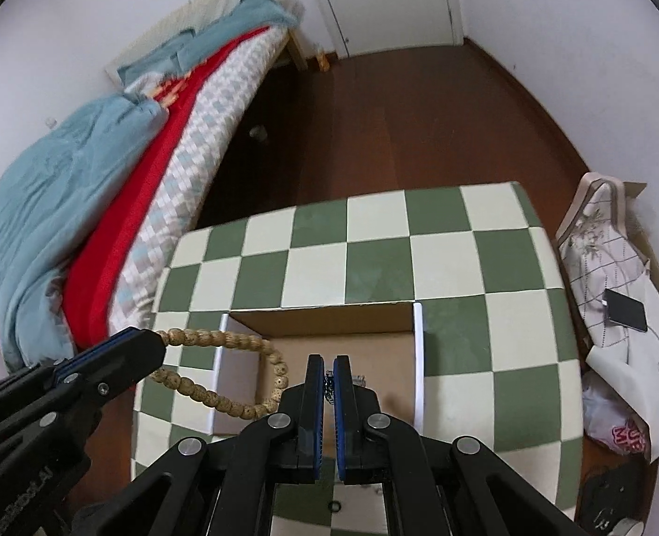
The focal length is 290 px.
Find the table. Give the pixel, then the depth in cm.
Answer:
[377, 262], 33.0 cm

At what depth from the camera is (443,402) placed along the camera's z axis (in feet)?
0.78

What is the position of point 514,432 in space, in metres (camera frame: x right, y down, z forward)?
(0.176, 0.151, 0.197)

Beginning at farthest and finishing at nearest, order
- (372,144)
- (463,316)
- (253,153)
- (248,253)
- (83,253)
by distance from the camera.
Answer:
(253,153)
(372,144)
(83,253)
(248,253)
(463,316)

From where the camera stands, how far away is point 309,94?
1.52 meters

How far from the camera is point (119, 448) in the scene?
0.78m

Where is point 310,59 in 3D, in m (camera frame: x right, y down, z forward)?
(-0.137, -1.555, 1.736)

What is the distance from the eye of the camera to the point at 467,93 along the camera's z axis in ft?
3.77

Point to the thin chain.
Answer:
[330, 386]

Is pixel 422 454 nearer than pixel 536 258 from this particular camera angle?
Yes

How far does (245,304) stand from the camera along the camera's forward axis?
0.36 meters

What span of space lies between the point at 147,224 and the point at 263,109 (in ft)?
4.63

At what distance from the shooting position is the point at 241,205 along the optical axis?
116.2 centimetres

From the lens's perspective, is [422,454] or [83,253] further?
[83,253]

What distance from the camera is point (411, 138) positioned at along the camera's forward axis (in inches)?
42.25

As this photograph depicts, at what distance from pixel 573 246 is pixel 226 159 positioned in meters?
1.52

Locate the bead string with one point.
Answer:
(255, 374)

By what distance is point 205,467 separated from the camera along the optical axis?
58 mm

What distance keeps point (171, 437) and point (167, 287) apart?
241 millimetres

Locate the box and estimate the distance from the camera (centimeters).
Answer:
(417, 356), 19.9 centimeters

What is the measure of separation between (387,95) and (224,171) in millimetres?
925
